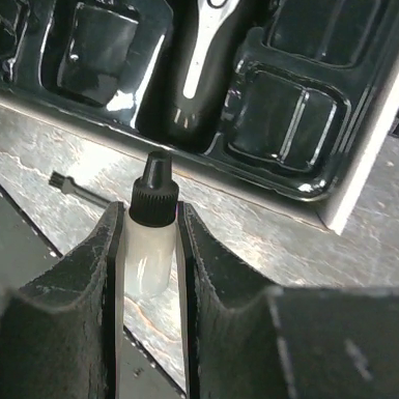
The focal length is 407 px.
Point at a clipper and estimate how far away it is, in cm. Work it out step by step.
Position in the image: (218, 20)
Edge pixels: (191, 9), (246, 28)
Apparent span = √((246 - 191)² + (28 - 9)²) = 58 px
Physical span ≈ 3.2 cm
Depth = focal length · physical span / apparent span = 407 · 3.2 / 58 = 22.5 cm
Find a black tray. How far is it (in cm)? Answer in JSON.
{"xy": [316, 9], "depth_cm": 20.7}
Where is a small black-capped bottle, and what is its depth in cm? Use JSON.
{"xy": [148, 222], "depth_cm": 13.7}
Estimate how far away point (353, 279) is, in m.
0.264
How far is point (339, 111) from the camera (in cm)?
20.8
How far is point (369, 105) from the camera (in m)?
0.202
